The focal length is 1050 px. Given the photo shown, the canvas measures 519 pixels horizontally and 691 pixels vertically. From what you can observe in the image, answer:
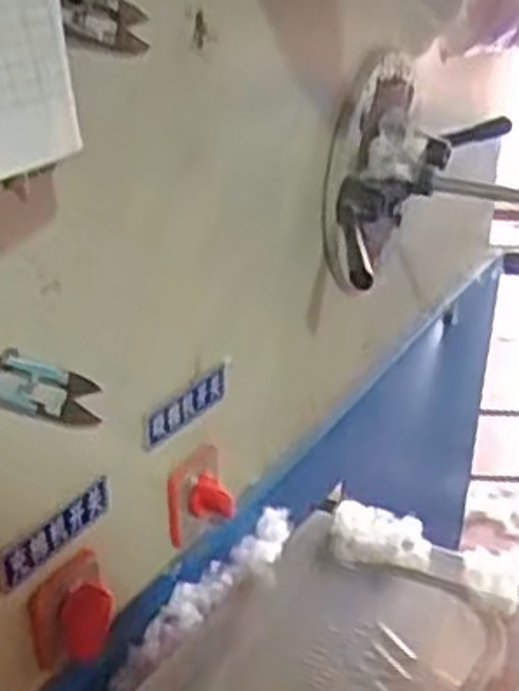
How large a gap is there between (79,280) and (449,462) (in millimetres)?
1177

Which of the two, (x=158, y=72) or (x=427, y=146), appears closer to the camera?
(x=158, y=72)

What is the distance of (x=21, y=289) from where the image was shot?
1.798ft

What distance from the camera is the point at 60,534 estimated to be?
607mm

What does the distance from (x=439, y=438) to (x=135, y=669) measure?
1036 mm

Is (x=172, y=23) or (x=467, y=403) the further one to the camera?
(x=467, y=403)

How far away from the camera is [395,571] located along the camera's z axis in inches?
28.97

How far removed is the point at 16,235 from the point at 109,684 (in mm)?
297

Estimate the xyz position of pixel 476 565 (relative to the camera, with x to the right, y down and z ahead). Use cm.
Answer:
(15.3, 15.5, 72.4)

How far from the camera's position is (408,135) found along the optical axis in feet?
3.097

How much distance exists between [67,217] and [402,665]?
0.345 meters

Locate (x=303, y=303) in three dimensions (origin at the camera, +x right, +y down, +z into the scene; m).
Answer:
(0.036, -0.033, 0.878)

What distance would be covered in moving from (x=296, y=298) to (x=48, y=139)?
434mm

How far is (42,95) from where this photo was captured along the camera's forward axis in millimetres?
457

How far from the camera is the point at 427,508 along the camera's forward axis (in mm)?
1745

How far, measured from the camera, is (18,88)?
1.454ft

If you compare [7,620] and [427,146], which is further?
[427,146]

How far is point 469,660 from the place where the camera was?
678 mm

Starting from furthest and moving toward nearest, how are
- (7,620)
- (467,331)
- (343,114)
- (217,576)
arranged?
1. (467,331)
2. (343,114)
3. (217,576)
4. (7,620)

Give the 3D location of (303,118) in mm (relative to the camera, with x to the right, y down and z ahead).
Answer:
(31, -158, 779)

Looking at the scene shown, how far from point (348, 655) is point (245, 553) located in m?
0.137

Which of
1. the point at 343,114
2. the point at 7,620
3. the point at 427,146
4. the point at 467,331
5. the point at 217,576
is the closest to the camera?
the point at 7,620

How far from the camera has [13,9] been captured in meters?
0.441
